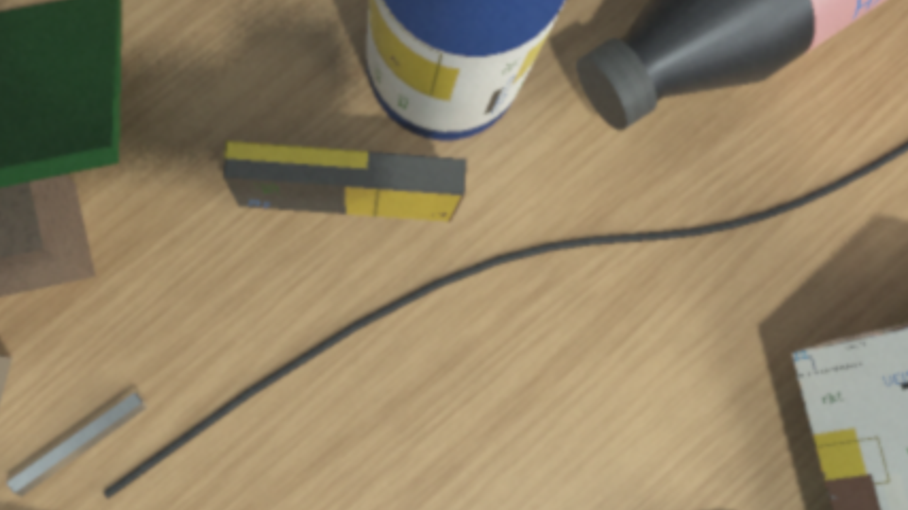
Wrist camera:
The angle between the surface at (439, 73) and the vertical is 0 degrees.
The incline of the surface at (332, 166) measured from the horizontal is 0 degrees.
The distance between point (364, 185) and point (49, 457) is 5.8 inches.
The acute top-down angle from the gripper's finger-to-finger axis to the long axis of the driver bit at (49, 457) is 36 degrees.
